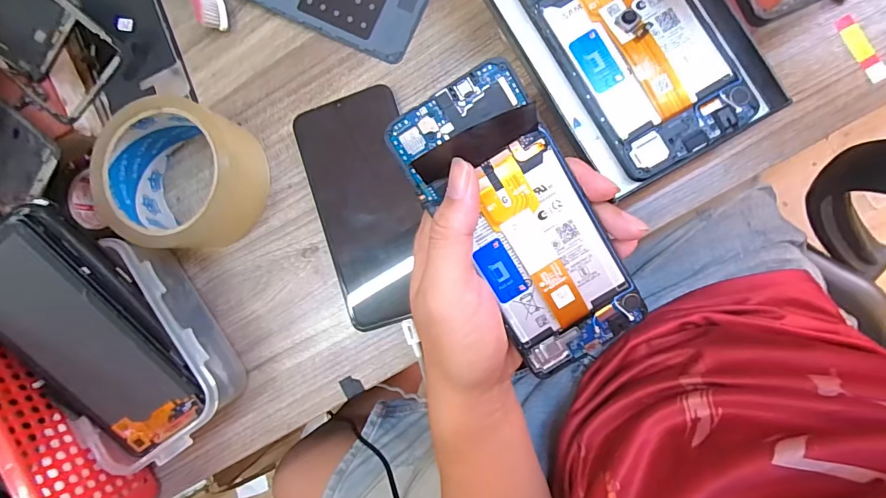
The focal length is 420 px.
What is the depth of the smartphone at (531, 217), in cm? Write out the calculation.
Opposite edges: (438, 91), (593, 357)
Real span parallel to the image plane ≈ 16.0 cm
Span in the image = √((593 - 438)² + (357 - 91)²) = 308 px
Depth = focal length · real span / span in the image = 420 · 16.0 / 308 = 21.8 cm
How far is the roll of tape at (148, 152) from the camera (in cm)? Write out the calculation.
Opposite edges: (89, 171), (270, 171)
Real span parallel to the image plane ≈ 12.5 cm
Span in the image = 270 - 89 = 181 px
Depth = focal length · real span / span in the image = 420 · 12.5 / 181 = 29.0 cm
